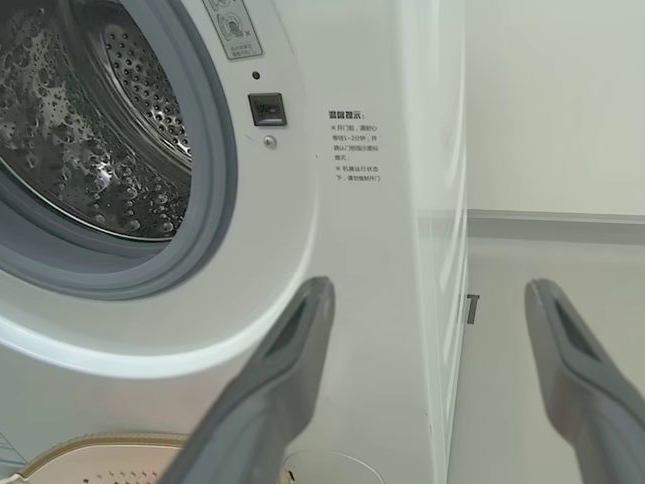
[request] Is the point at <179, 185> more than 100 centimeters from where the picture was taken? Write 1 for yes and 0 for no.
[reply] 0
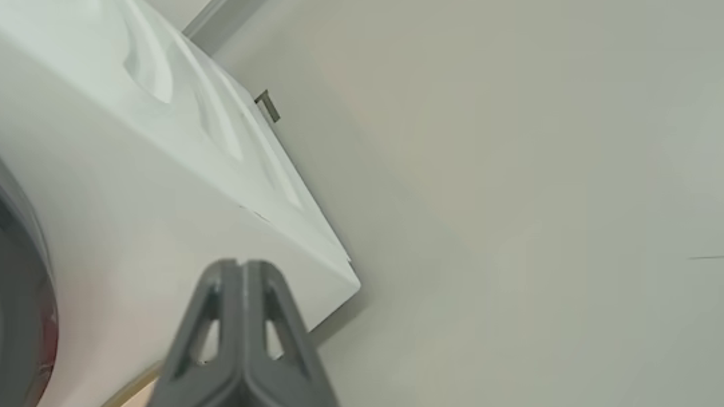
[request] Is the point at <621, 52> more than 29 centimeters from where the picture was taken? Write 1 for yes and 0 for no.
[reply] 1
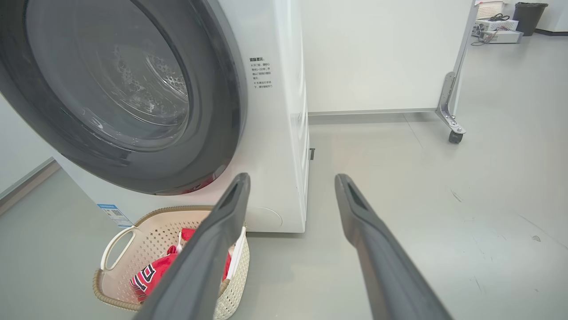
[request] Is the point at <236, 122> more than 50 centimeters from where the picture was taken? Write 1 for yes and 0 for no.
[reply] 0
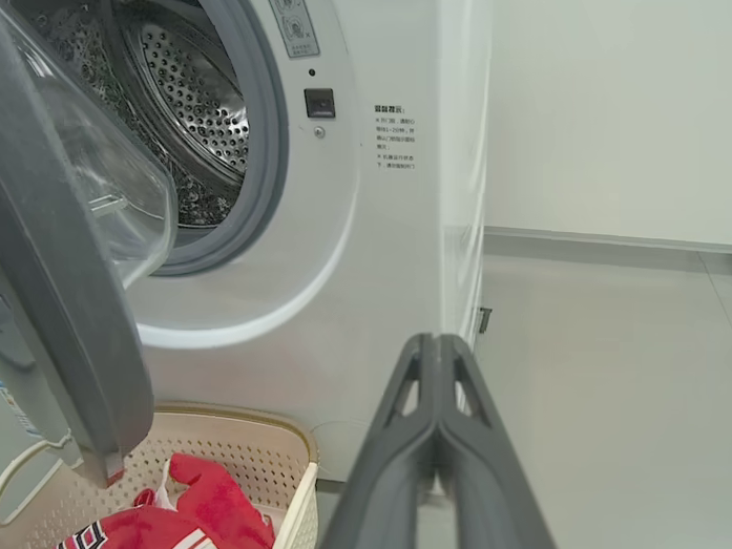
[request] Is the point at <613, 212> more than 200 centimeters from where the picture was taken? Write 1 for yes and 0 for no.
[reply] 0
